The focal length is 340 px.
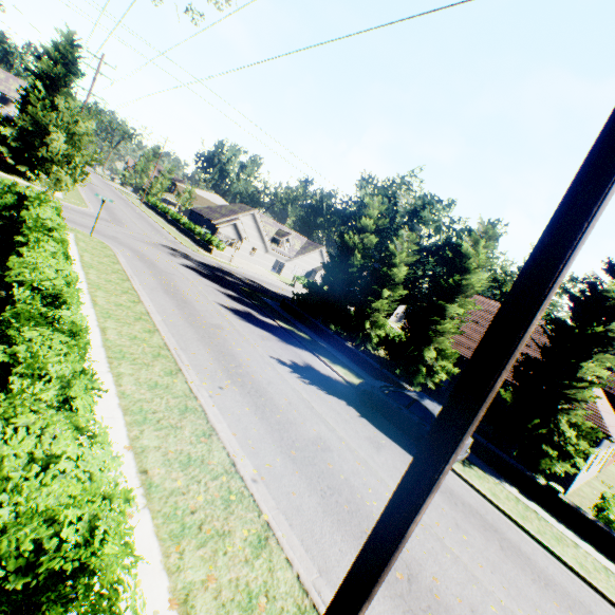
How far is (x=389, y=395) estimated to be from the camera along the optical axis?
13.8 m

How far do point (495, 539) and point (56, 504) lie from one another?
10632 mm

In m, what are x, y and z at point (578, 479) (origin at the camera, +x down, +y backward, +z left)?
(8.52, -16.51, -13.44)

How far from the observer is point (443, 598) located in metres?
6.29

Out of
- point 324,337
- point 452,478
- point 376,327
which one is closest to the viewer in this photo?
point 452,478

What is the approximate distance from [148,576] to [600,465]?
2963cm

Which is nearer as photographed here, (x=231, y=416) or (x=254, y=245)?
(x=231, y=416)

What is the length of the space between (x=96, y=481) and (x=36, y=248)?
8.17 meters

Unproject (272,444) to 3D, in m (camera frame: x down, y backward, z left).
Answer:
(3.48, -8.57, 0.90)

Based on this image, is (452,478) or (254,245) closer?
(452,478)

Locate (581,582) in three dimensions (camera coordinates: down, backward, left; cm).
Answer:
(753, -908, -750)

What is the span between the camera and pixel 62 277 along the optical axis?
26.3 ft

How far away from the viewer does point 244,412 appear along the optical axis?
943 centimetres

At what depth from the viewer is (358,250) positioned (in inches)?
975

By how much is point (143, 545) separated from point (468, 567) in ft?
23.0

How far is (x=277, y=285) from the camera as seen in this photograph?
4117 centimetres

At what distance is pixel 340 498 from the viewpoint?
25.5 feet

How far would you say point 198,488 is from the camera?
19.7 feet

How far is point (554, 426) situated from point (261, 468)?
13048mm

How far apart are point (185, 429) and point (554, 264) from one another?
7.44 metres

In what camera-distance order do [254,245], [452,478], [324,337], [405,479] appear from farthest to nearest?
[254,245] > [324,337] > [452,478] > [405,479]

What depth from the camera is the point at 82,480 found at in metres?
3.17

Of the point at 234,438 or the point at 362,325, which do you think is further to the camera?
the point at 362,325
